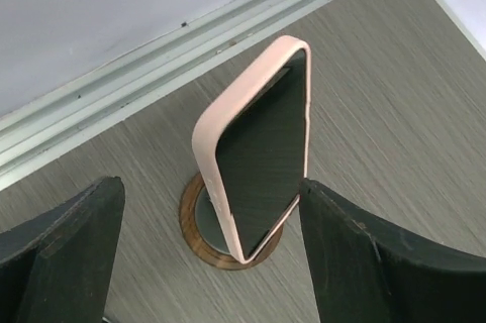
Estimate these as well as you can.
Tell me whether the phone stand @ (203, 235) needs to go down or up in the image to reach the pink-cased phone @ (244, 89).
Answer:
Up
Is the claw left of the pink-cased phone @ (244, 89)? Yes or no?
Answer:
Yes
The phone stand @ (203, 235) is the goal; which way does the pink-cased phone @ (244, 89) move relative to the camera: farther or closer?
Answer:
Farther
